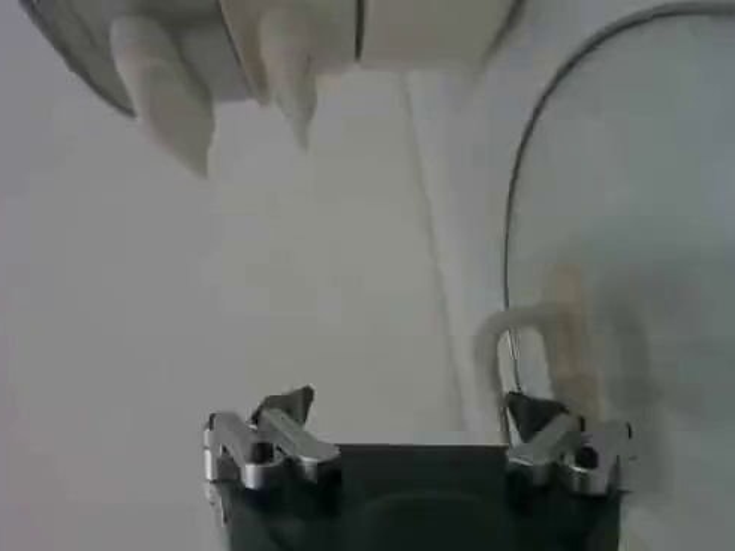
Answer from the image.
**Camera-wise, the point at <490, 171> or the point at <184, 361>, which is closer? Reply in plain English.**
the point at <490, 171>

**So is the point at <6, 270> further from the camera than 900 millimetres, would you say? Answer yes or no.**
no

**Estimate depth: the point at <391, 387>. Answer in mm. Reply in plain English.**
586 millimetres from the camera.

